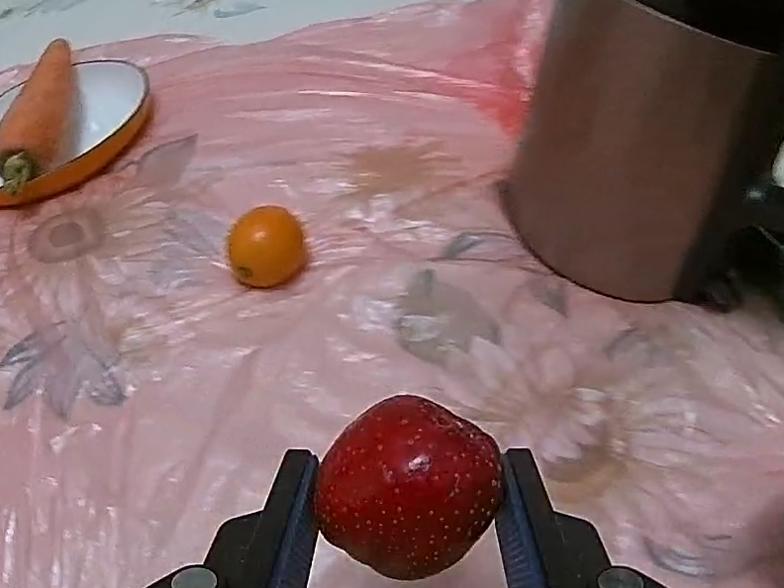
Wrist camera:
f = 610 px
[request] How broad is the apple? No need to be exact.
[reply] 3 cm
